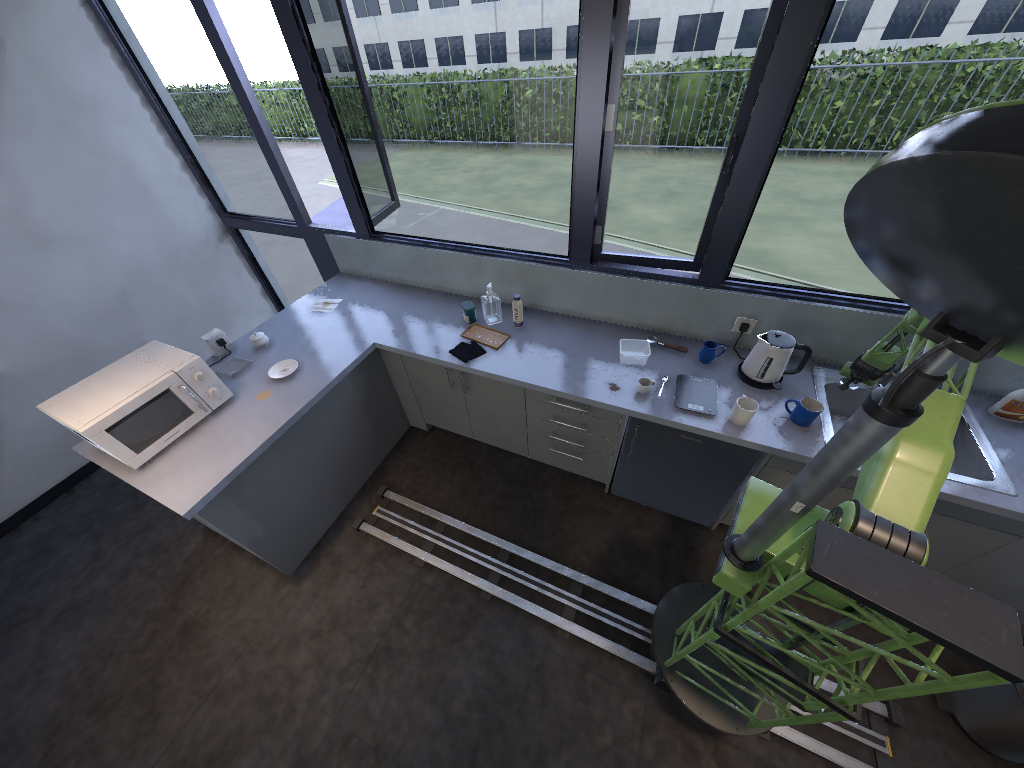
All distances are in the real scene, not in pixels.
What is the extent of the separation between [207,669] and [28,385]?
83.02 inches

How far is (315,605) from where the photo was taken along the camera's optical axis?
1870mm

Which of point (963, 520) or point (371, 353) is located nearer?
point (963, 520)

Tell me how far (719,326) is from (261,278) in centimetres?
368.8

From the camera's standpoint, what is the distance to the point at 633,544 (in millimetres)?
1982

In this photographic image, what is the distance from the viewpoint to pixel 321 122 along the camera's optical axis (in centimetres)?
196.0

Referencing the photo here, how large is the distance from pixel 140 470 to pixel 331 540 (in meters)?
0.96

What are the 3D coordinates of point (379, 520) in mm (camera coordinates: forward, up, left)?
(2179, -830, 805)

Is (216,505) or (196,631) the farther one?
(196,631)

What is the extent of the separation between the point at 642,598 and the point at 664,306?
1.48 m

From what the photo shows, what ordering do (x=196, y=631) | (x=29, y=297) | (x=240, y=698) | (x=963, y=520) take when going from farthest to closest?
(x=29, y=297) → (x=196, y=631) → (x=240, y=698) → (x=963, y=520)

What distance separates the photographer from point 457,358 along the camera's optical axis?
6.214 feet

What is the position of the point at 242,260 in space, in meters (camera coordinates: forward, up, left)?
(3.136, 1.080, 2.358)

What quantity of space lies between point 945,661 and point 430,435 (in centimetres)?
281.5

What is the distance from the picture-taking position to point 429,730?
1.50 m

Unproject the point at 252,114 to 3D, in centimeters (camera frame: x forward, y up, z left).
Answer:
(211.0, 158.6, 152.7)

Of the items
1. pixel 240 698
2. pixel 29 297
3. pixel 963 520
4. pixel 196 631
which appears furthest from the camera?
pixel 29 297

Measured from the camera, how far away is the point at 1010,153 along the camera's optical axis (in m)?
0.26

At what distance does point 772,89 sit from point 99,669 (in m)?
3.75

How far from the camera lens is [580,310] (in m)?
2.06

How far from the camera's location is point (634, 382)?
1.68 metres

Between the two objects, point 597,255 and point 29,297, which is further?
point 29,297

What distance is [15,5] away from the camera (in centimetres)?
186.5
